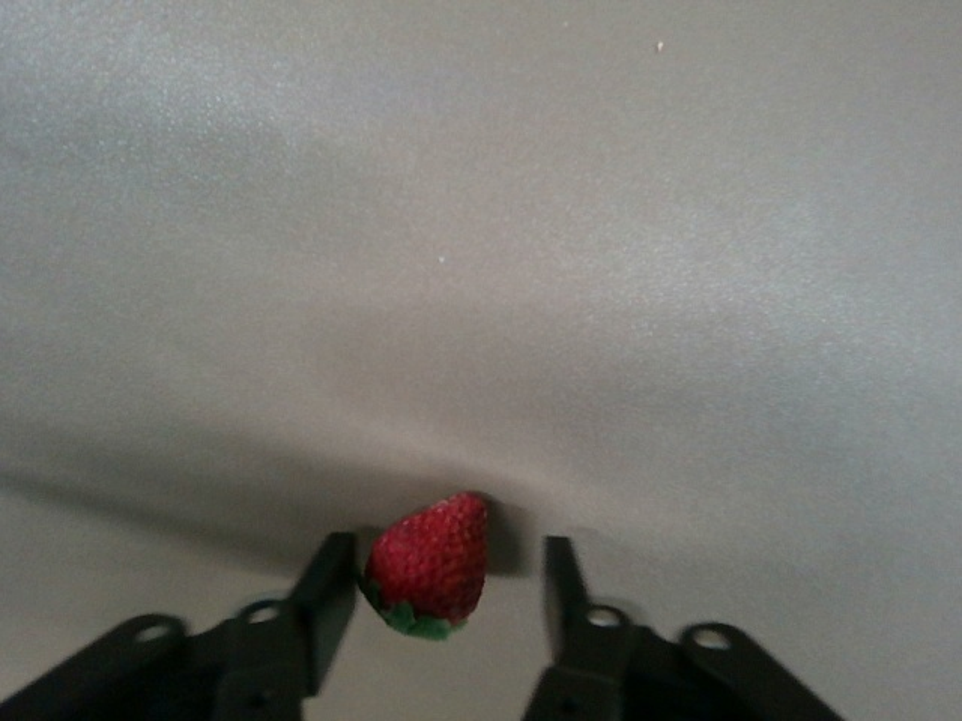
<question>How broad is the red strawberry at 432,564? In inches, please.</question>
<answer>Just about 1.2 inches.</answer>
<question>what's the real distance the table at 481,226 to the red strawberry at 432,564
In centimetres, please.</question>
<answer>Just about 8.4 centimetres.</answer>
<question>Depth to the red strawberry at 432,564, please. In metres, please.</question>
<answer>0.140 metres.</answer>
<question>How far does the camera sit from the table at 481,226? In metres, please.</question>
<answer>0.145 metres or so.</answer>
